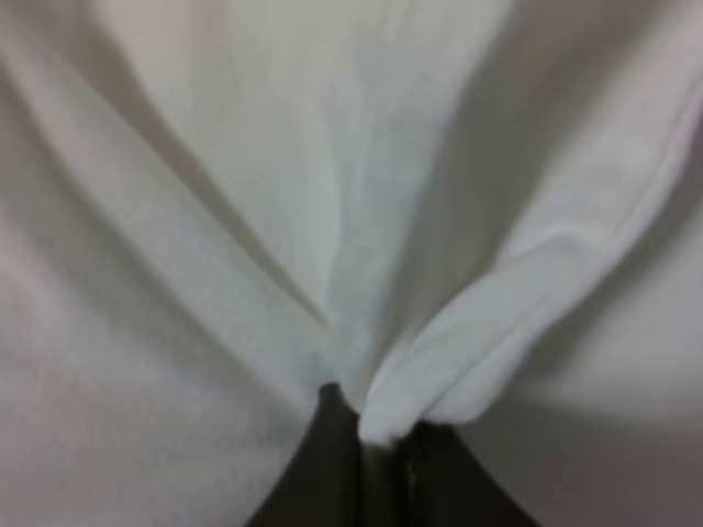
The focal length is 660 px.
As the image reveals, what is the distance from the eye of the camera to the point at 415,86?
0.116 m

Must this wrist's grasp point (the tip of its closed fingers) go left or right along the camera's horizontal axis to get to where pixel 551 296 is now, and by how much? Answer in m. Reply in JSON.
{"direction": "right", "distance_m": 0.029}

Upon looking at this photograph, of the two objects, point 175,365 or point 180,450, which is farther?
point 175,365

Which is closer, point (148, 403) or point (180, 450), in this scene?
point (180, 450)

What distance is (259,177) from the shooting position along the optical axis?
122mm

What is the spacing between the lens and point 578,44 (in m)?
0.111

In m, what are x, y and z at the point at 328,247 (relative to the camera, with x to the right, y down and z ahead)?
(-0.004, -0.004, 0.121)

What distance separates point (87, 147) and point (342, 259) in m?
0.051

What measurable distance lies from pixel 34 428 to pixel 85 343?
0.018 m

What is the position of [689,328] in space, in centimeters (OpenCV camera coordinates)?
(5.5, 1.0, 10.7)

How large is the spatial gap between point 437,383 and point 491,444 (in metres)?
0.018

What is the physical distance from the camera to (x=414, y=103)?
0.381 feet

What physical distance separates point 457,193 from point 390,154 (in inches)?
0.54

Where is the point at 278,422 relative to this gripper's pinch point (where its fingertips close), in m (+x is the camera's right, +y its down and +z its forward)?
(-0.018, -0.002, 0.001)

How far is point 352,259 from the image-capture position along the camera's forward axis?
12.0 cm

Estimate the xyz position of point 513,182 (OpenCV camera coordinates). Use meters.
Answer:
(0.028, -0.015, 0.115)

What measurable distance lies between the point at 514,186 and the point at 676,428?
4.8cm

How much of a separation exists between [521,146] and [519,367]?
38 millimetres

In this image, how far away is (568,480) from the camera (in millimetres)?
105

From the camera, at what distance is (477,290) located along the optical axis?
11.3 centimetres

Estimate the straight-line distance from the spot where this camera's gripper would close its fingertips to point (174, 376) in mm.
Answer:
39

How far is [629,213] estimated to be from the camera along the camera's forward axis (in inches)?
4.27

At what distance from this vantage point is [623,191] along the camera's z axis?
0.358 feet
